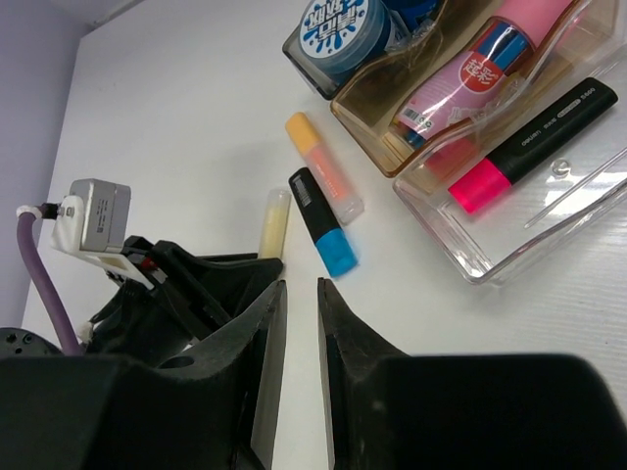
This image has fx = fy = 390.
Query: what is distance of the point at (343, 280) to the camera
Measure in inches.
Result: 12.5 inches
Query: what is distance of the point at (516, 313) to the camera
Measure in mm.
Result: 239 millimetres
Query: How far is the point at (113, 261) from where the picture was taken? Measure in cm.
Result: 24.3 centimetres
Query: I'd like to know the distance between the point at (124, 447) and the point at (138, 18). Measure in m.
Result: 0.761 metres
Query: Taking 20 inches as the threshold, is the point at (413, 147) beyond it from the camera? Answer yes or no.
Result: no
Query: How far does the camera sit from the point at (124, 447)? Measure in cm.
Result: 3.1 centimetres
